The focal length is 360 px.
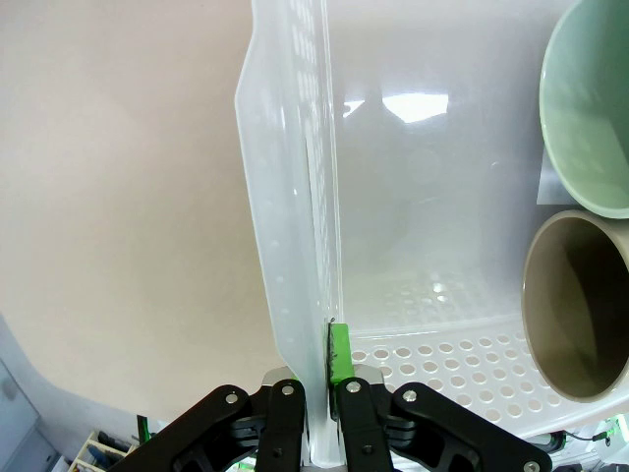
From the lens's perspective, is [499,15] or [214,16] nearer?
[499,15]

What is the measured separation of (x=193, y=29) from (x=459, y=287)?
0.21 meters

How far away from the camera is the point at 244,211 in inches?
8.12

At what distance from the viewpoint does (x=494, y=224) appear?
185 millimetres

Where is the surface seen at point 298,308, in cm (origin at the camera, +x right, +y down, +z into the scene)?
(-0.4, 1.8, 9.5)

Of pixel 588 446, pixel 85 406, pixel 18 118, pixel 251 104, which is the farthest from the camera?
pixel 85 406

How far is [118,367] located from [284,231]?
1.040ft

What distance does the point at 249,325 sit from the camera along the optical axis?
0.808 ft

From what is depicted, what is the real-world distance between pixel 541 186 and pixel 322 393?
160mm

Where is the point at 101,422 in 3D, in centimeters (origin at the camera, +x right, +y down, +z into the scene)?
(-180.6, 154.0, 236.9)

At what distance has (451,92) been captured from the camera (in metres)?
0.16

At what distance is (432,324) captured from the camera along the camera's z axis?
0.727 ft

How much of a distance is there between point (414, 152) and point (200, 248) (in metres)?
0.14

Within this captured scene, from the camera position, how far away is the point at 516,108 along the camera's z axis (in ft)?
0.51

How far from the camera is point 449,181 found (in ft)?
0.59

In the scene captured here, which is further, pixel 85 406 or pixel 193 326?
pixel 85 406

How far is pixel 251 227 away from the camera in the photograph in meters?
0.21

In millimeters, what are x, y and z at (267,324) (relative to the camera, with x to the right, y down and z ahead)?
(-33, 58, 243)

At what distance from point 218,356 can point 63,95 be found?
0.23 meters

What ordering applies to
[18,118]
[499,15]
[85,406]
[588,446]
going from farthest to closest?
[85,406], [588,446], [18,118], [499,15]

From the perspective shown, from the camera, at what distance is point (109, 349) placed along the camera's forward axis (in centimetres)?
29.4

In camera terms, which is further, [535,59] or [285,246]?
[535,59]

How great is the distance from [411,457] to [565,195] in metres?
0.17
